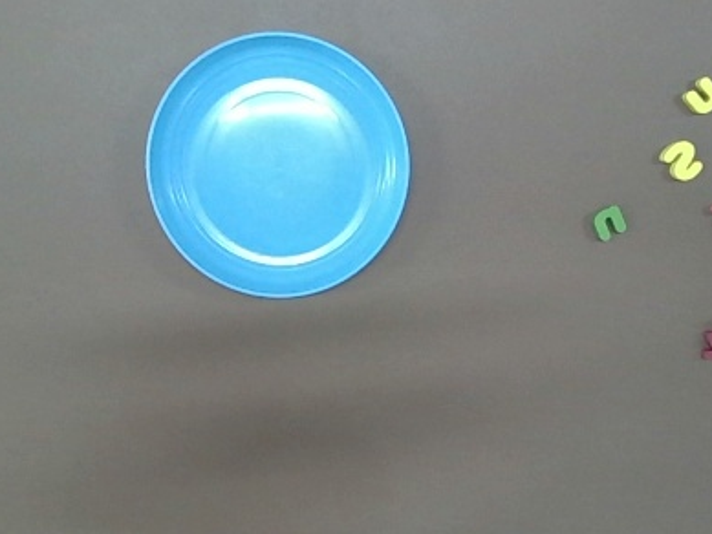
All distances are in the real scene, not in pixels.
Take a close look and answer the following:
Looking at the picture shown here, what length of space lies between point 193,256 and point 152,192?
5.6 centimetres

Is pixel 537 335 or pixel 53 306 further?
pixel 537 335

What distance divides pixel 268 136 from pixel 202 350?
0.591 feet

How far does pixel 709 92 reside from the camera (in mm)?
572

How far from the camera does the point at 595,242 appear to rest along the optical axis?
588 millimetres

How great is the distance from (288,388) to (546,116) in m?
0.302

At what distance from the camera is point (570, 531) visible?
62.7cm

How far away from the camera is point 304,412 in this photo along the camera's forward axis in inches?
23.22

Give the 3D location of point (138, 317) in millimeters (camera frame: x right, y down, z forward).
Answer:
(-176, 41, 566)

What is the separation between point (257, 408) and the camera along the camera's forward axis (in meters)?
0.586

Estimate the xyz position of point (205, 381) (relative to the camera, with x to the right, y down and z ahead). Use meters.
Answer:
(-0.124, 0.095, 0.579)

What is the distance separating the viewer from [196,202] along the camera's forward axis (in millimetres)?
546

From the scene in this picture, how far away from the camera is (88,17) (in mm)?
528

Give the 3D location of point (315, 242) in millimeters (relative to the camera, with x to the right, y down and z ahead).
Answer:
(-32, -19, 561)

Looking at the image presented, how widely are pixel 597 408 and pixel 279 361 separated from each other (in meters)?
0.276

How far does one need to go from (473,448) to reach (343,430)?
0.373 ft

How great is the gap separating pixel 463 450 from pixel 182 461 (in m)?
0.240

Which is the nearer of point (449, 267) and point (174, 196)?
point (174, 196)

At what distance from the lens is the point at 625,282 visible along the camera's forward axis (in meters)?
0.596

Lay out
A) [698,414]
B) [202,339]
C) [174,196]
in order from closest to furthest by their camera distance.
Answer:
[174,196], [202,339], [698,414]

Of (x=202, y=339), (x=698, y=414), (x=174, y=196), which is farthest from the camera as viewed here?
(x=698, y=414)

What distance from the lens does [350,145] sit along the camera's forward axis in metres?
0.551
